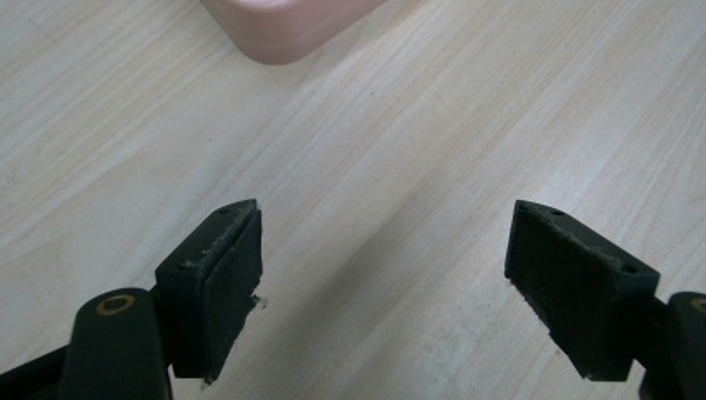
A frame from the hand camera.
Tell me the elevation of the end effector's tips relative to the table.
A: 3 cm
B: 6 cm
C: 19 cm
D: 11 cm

A

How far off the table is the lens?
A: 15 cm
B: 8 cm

A

